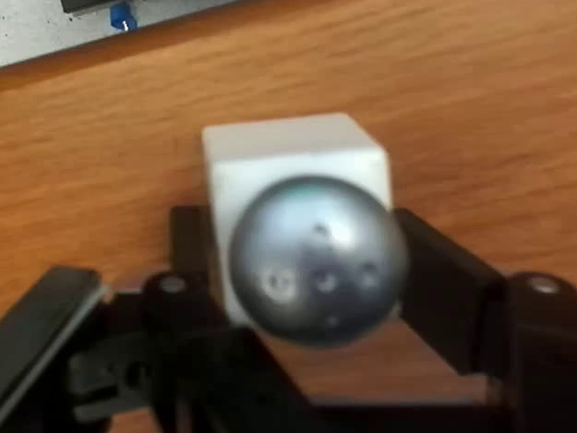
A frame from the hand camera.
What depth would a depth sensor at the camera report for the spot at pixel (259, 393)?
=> 9.1 centimetres
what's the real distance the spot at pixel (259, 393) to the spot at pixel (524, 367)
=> 3.9 centimetres
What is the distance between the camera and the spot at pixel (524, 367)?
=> 10.3 centimetres
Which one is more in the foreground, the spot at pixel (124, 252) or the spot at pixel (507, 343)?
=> the spot at pixel (507, 343)
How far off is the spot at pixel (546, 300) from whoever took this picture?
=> 12.8 centimetres
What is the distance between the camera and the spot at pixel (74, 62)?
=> 17.0 centimetres
